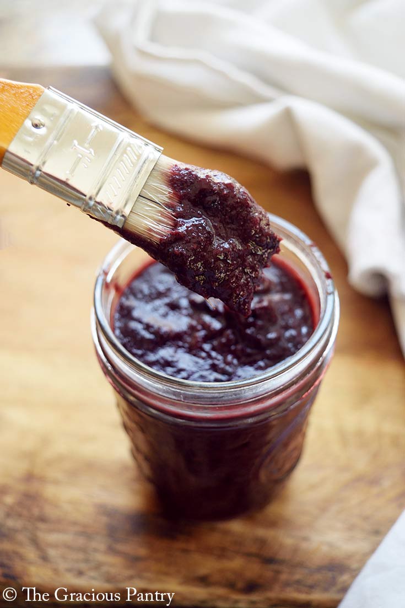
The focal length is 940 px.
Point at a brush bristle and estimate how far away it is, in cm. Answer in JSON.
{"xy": [154, 205], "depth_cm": 25.6}
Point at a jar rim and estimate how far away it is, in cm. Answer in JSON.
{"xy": [238, 385], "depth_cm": 26.1}
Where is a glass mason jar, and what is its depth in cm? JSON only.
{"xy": [218, 417], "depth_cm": 27.1}
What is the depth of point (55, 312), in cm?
37.5
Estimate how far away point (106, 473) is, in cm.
33.8
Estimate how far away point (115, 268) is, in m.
0.305
